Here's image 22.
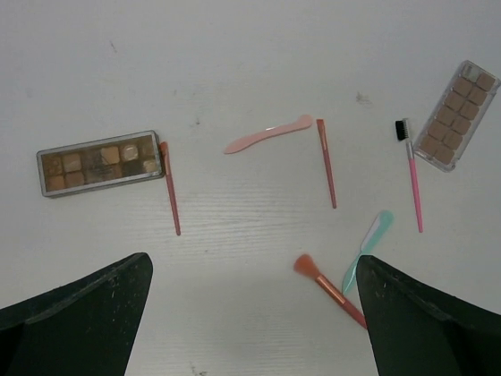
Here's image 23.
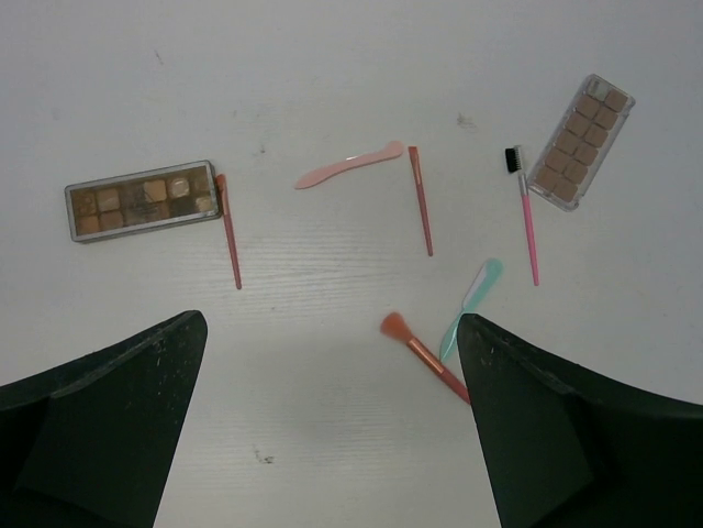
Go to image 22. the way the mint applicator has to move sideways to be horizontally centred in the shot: left.
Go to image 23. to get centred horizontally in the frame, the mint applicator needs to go left.
